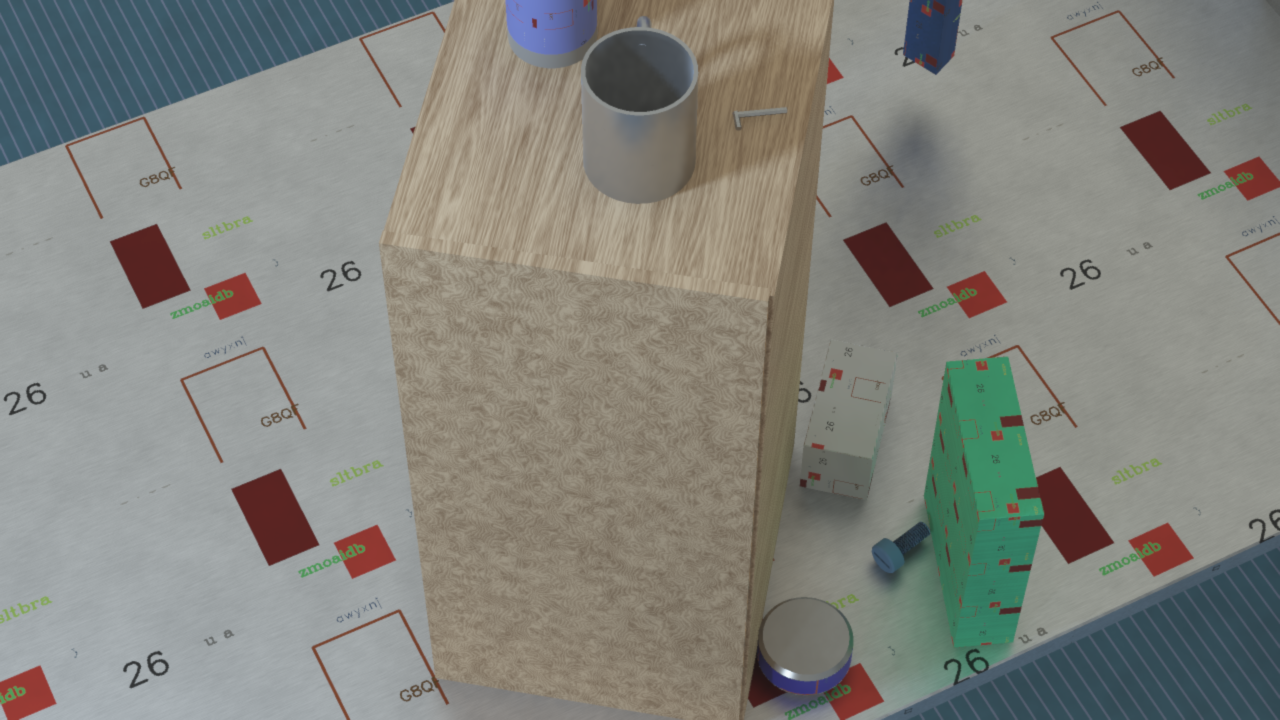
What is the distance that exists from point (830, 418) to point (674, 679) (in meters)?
0.31

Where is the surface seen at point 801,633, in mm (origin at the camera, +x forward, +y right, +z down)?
(2323, 144, 243)

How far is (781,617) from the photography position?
2333 mm

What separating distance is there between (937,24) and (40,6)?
1.61m

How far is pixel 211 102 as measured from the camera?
8.947 ft

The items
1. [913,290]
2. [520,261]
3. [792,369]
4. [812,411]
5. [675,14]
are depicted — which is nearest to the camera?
[520,261]

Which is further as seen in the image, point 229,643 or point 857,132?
point 857,132

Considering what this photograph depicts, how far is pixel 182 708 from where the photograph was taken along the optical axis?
2.32 m

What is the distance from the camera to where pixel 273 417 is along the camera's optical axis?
98.37 inches

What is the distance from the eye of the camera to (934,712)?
3.08 meters

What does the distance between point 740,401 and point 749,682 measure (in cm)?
48.7

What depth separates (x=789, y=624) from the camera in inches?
91.68

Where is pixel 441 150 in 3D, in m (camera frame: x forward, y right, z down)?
(1.869, -0.142, -0.150)

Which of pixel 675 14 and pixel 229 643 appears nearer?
pixel 675 14

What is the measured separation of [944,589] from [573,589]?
395 mm

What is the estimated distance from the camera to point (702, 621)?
7.104 ft

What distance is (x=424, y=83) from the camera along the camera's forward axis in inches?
107.98
